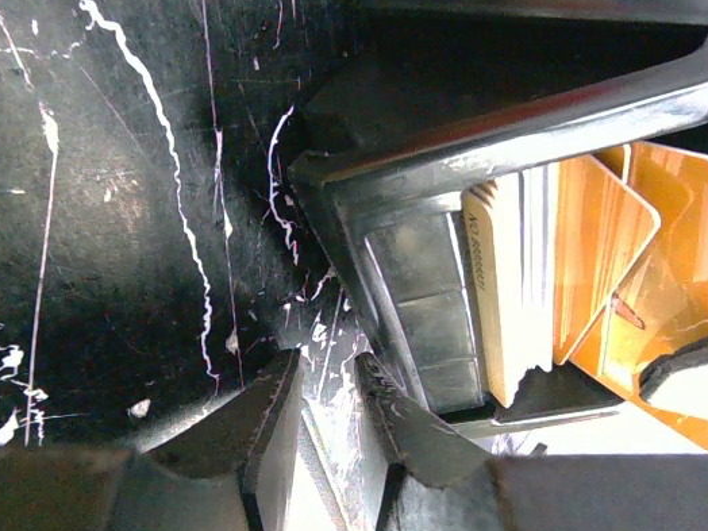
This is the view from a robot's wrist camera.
Estimate the distance between the fingertips and the orange-gold credit card at (605, 223). I need it in millimeters. Digits only.
79
